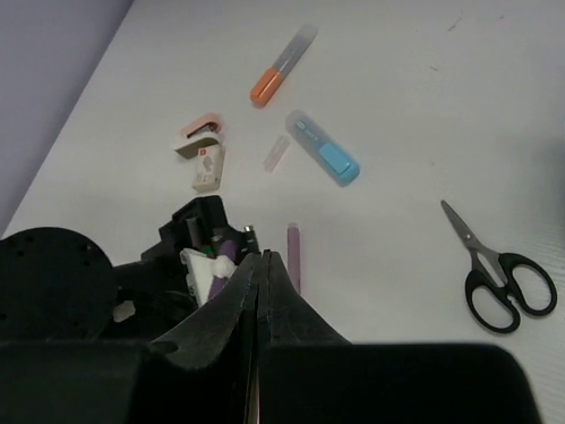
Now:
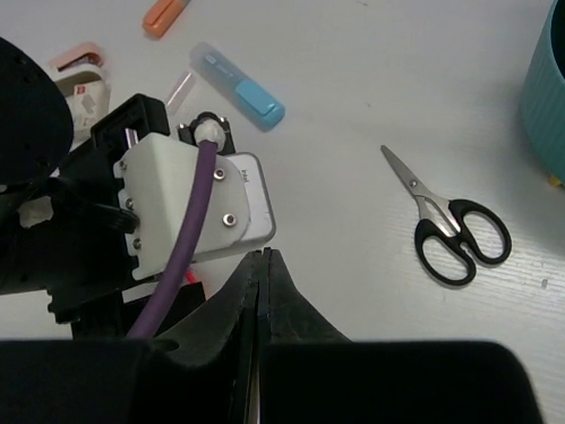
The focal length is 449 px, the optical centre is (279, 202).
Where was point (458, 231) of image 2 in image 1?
[505, 283]
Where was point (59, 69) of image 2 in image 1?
[188, 136]
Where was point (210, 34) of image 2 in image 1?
[303, 101]
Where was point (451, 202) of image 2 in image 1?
[501, 255]
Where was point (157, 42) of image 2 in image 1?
[262, 110]
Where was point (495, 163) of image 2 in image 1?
[548, 219]
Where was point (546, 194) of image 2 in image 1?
out of view
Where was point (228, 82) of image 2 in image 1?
[313, 144]
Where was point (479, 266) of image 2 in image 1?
[524, 317]
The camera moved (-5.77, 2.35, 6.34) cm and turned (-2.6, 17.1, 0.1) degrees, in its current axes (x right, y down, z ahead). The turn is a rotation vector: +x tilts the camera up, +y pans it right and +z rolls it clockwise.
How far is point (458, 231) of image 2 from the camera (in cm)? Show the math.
Same point in image 1: (505, 283)
Lens distortion: small
Without the rotation = (505, 283) rotated by (2.6, -17.1, -0.1) degrees = (354, 255)
Parallax in x = 354 - 458 = -104 px
Pixels from centre = 354 - 279 = 75 px
Depth = (focal length * move right - pixels from centre * move ahead) / parallax = (449 * (-5.77) - 75 * 6.34) / (-104) = (-2590.73 - 475.5) / (-104) = -3066.23 / (-104) = 29.5 cm
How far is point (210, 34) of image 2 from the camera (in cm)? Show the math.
Same point in image 1: (303, 101)
Lens distortion: small
Without the rotation = (303, 101) rotated by (2.6, -17.1, -0.1) degrees = (166, 76)
Parallax in x = 166 - 210 = -44 px
Pixels from centre = 166 - 279 = -113 px
Depth = (focal length * move right - pixels from centre * move ahead) / parallax = (449 * (-5.77) - (-113) * 6.34) / (-44) = (-2590.73 - (-716.42)) / (-44) = -1874.31 / (-44) = 42.6 cm
